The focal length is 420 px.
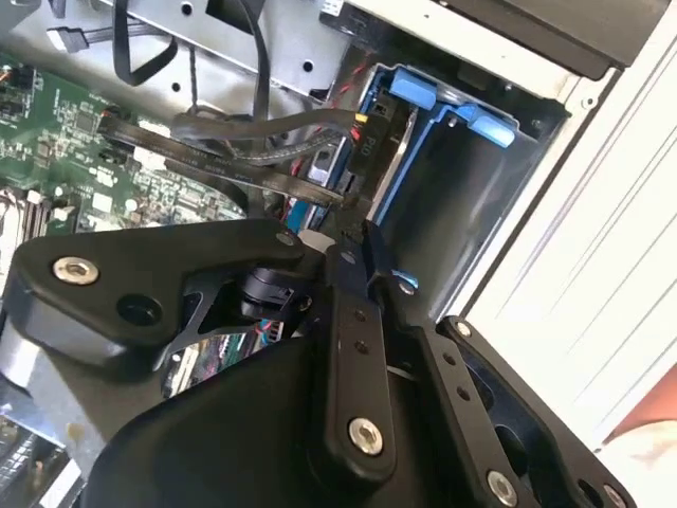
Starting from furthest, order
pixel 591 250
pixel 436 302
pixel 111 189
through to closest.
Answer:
pixel 591 250 > pixel 111 189 > pixel 436 302

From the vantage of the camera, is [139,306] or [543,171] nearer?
[139,306]

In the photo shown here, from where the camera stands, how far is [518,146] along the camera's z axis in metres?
0.17

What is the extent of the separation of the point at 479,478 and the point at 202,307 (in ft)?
0.21

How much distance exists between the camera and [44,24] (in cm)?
27.5

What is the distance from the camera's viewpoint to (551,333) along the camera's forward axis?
37.0cm

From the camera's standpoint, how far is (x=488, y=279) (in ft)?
0.55

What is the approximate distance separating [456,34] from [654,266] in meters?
0.32

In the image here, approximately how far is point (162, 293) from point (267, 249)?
0.04m

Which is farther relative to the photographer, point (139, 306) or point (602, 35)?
point (602, 35)

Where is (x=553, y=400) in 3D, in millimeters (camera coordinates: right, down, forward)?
(206, 140, 396)

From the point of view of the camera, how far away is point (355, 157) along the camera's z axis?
0.16m

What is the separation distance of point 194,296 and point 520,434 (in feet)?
0.26

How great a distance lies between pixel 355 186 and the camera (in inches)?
6.30

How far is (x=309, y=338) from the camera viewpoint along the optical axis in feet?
0.29

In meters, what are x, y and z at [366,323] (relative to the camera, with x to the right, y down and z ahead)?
(0.006, 0.015, 0.091)

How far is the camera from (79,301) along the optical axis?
65mm

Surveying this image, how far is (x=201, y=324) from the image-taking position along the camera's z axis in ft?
0.33

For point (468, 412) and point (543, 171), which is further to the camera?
point (543, 171)

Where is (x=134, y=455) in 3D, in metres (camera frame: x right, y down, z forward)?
(-0.026, 0.026, 0.054)

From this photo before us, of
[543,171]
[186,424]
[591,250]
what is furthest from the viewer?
[591,250]

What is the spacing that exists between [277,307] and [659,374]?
1.421ft

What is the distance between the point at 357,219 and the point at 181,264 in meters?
0.08
